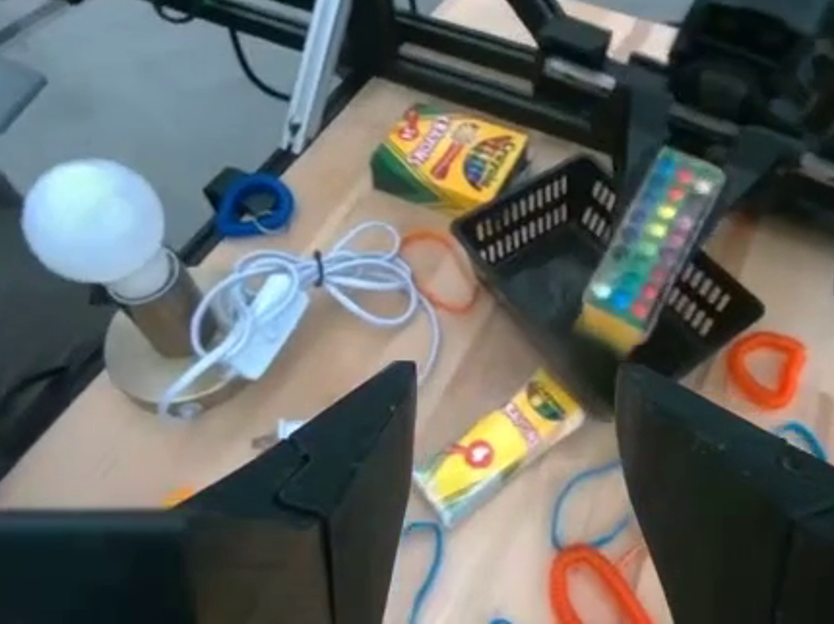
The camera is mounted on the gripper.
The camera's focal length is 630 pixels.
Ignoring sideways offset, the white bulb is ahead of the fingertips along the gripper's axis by 17.2 cm.
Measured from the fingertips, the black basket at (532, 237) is 32.6 cm away.
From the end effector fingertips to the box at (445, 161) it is 35.7 cm.
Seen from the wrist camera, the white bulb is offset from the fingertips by 17.8 cm left.
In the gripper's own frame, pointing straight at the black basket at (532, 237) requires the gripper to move down.
